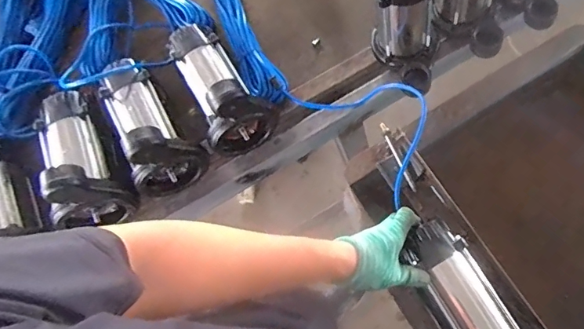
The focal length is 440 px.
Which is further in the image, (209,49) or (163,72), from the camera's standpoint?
(163,72)

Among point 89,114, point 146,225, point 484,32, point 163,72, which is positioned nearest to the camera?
point 146,225

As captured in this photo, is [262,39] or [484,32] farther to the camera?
[262,39]

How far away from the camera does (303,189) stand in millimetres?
1559

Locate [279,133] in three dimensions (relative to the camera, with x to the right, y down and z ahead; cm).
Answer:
(-1.7, -5.7, 81.5)

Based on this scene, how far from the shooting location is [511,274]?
0.854 metres

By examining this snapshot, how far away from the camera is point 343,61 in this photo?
2.696 ft

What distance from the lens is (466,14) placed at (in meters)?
0.741

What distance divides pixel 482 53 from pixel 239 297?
0.593 meters

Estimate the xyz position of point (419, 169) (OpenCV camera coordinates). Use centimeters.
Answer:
(21.2, 0.8, 69.0)

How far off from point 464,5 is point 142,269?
650 mm

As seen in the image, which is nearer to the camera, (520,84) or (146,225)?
(146,225)

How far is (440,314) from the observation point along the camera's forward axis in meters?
0.557

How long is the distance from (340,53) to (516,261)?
1.840ft

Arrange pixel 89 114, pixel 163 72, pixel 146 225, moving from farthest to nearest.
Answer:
pixel 163 72
pixel 89 114
pixel 146 225

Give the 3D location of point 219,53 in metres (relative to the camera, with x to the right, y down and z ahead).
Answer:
(-0.121, -0.198, 0.804)

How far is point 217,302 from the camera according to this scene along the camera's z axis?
18.38 inches

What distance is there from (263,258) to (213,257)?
0.052 meters

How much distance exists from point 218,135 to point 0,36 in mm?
563

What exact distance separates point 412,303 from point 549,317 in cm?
37.9

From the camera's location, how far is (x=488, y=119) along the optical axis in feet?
2.884

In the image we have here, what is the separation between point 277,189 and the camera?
1.598 metres

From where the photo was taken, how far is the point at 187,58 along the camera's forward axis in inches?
32.03
